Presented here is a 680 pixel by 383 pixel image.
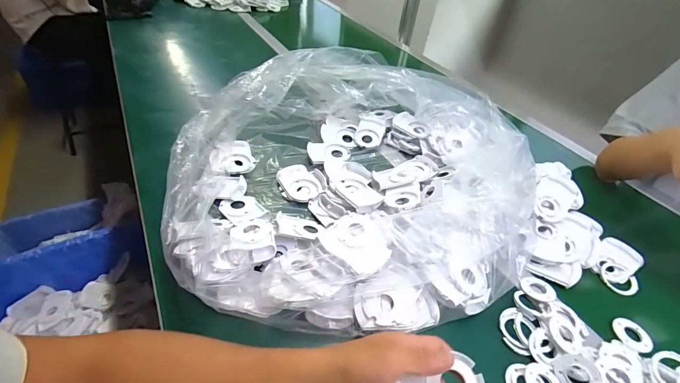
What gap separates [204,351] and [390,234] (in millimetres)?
264

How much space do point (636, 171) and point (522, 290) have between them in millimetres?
345

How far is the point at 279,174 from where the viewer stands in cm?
59.0

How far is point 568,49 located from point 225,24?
170.2 centimetres

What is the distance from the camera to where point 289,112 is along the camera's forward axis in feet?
2.264

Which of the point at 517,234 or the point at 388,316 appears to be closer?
the point at 388,316

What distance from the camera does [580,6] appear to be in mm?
1546

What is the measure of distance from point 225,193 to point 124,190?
965mm

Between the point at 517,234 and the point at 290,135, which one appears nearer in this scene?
the point at 517,234

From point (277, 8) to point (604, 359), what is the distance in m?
1.577

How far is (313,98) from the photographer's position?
79.5 cm

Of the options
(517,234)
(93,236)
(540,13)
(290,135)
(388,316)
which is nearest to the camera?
(388,316)

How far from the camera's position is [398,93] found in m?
0.697

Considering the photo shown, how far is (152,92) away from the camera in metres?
0.811

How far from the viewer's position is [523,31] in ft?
5.738

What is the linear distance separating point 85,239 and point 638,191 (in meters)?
1.264

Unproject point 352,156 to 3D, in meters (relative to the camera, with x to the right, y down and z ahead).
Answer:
(0.025, -0.072, 0.665)

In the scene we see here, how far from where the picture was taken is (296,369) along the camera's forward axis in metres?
0.308

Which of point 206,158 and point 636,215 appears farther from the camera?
point 636,215

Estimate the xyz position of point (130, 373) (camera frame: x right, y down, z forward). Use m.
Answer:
(-0.184, 0.160, 0.290)

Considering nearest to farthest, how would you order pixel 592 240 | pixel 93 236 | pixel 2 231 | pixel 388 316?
pixel 388 316
pixel 592 240
pixel 93 236
pixel 2 231

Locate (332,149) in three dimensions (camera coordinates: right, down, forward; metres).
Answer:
(-0.015, -0.086, 0.671)

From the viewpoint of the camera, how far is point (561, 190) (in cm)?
54.7
